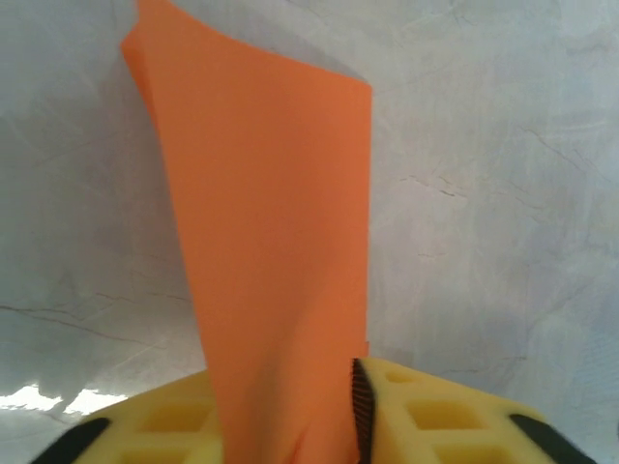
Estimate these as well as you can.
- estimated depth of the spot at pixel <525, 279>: 20.2 cm
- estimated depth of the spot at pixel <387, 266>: 14.7 cm
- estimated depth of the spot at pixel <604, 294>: 25.8 cm
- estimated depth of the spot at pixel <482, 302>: 18.5 cm
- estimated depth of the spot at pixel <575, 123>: 19.9 cm
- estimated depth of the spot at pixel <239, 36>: 10.2 cm
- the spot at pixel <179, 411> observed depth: 7.0 cm
